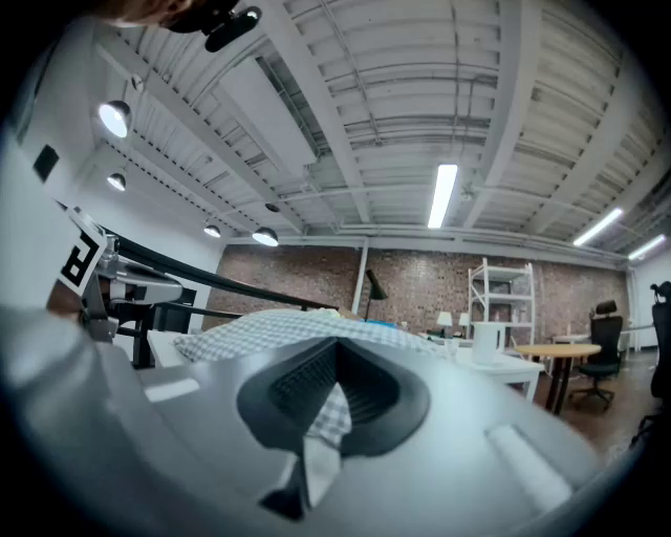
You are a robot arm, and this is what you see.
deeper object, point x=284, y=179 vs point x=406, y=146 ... Point x=284, y=179.
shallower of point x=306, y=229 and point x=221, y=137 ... Point x=221, y=137.
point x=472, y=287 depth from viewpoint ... 7.5 ft.
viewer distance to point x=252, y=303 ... 13.4 ft.
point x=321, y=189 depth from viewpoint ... 8.9 ft.
